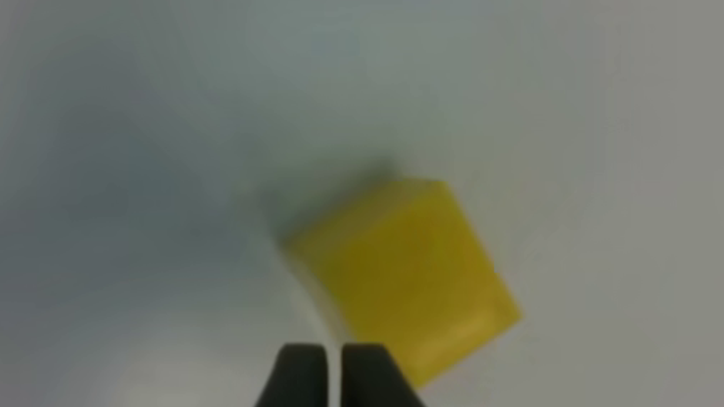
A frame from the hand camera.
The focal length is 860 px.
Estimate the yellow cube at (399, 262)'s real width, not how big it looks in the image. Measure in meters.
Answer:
0.041 meters
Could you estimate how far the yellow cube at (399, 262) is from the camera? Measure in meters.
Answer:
0.214 meters
